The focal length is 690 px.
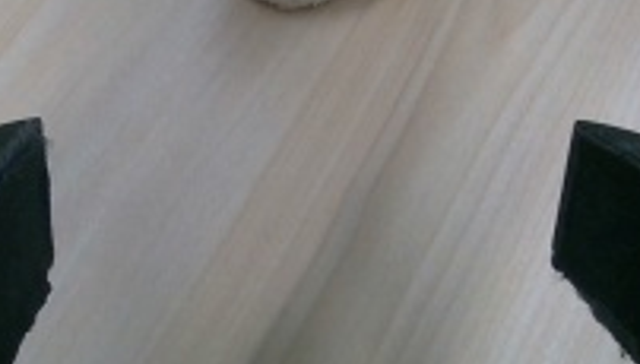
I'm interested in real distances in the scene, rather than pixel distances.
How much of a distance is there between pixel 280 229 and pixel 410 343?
0.135 ft

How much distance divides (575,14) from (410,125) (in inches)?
2.30

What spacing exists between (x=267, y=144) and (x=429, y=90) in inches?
1.82

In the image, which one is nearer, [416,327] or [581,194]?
[581,194]

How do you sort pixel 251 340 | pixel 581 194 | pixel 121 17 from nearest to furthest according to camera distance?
pixel 581 194, pixel 251 340, pixel 121 17

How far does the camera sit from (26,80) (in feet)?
0.603

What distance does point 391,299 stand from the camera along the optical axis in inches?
6.82

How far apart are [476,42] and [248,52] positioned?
6.3cm

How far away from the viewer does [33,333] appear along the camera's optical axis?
0.166 meters

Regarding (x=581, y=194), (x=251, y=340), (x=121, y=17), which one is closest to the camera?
(x=581, y=194)

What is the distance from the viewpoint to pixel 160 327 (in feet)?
0.552

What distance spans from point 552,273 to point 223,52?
0.102 meters

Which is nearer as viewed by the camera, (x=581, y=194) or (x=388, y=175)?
(x=581, y=194)

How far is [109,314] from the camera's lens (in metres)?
0.168

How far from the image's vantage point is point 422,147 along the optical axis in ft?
0.605

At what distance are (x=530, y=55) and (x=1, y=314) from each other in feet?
0.516

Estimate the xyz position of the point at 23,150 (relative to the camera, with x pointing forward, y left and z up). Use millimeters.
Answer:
(85, 38, 4)

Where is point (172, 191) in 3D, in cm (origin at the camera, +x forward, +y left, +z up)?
(17.8, 3.9, -0.2)

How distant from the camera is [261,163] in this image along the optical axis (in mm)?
181

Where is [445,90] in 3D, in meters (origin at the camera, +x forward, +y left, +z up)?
(0.189, -0.033, 0.025)

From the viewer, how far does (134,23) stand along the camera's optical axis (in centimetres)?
19.0

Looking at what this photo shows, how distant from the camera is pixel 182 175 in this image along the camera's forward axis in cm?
17.9
